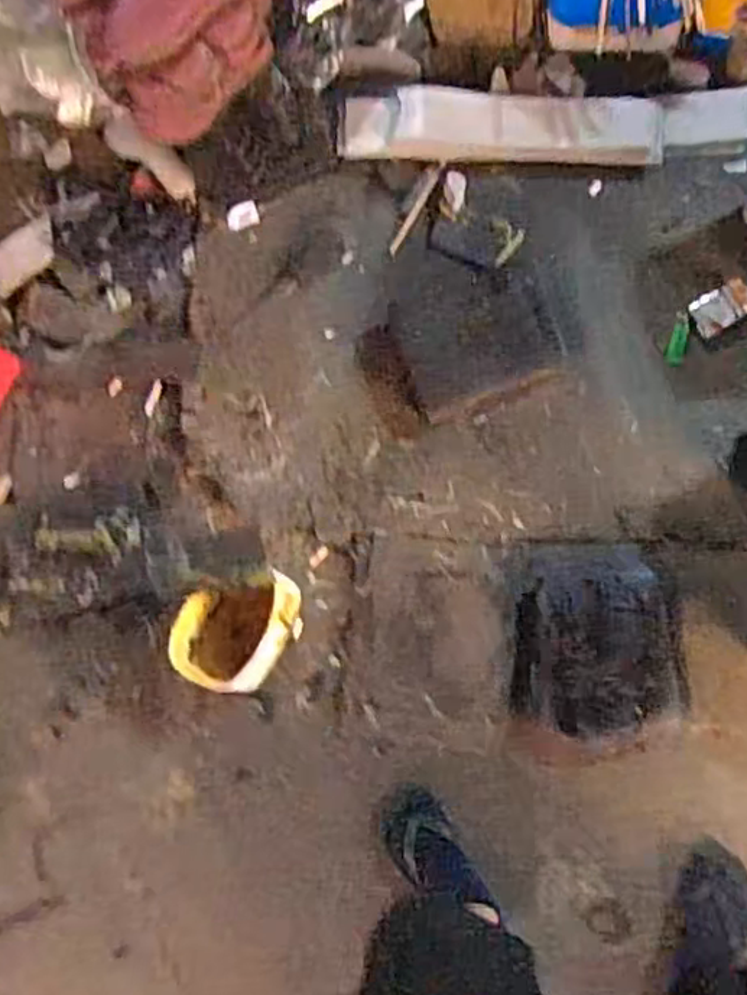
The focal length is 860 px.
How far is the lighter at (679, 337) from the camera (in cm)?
144.8
